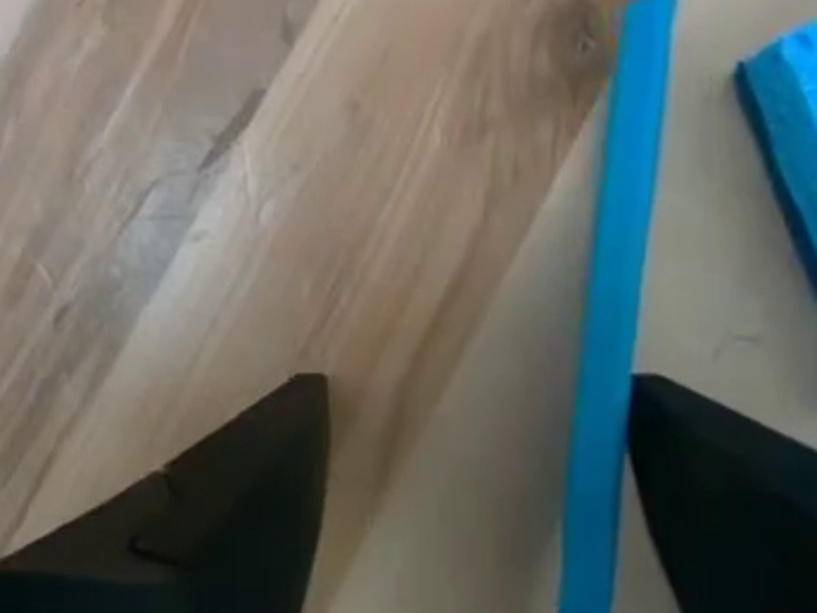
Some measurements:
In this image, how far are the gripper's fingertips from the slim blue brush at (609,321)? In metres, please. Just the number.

0.02

